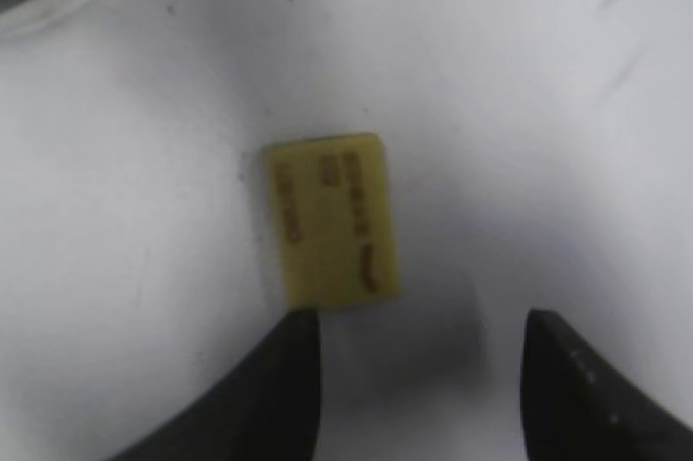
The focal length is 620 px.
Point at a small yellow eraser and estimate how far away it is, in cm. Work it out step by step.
Pixel: (328, 183)
Endpoints: (322, 139), (346, 304)
Apparent span = sqrt((346 - 322)^2 + (304 - 139)^2) = 167 px
Physical span ≈ 3.2 cm
Distance from the camera = focal length * physical span / apparent span = 620 * 3.2 / 167 = 11.9 cm
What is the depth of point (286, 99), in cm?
11.5
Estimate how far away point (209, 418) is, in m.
0.080
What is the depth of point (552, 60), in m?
0.125
